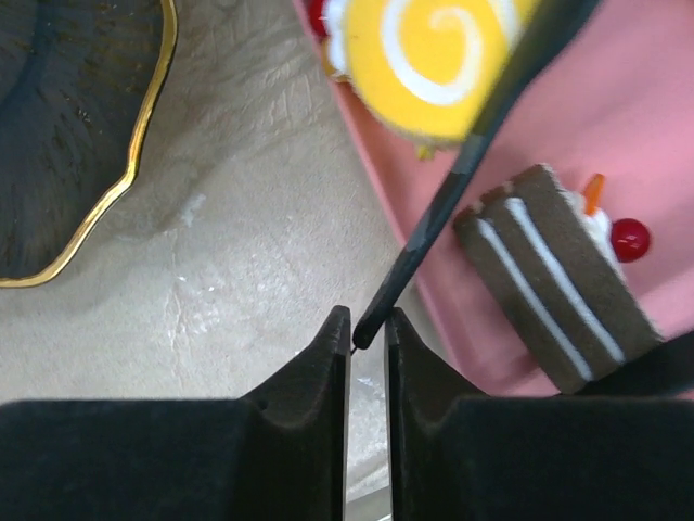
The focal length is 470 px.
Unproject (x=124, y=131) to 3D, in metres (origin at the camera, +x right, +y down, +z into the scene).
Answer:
(-0.065, -0.038, 0.141)

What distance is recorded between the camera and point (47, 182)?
15.7 cm

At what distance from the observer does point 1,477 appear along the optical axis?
0.106 ft

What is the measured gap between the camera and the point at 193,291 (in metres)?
0.184

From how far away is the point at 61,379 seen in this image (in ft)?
0.658

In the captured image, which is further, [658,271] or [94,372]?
[94,372]

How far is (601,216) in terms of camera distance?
0.480 ft

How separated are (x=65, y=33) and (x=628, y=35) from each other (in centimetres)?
18.6

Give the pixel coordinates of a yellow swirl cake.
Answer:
[425, 49]

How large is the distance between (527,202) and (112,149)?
0.126m

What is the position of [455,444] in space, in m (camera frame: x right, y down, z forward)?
(0.009, 0.015, 0.038)

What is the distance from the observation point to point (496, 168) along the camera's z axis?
0.158 meters

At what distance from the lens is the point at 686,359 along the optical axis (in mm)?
147

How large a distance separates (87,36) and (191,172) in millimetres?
51

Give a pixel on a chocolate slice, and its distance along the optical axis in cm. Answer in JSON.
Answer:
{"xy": [555, 288], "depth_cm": 14.2}

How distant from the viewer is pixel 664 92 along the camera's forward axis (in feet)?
0.482

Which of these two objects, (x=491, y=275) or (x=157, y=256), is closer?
(x=491, y=275)

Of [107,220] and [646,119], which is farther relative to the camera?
[107,220]

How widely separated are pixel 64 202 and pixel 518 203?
0.465 ft
